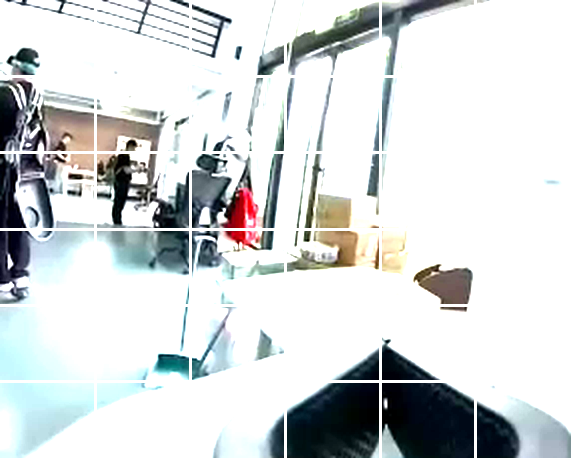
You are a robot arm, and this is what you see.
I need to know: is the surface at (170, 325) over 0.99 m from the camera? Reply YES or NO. YES
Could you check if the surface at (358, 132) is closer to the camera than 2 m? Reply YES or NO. NO
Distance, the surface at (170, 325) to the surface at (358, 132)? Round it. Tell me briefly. I get 2.0 m.
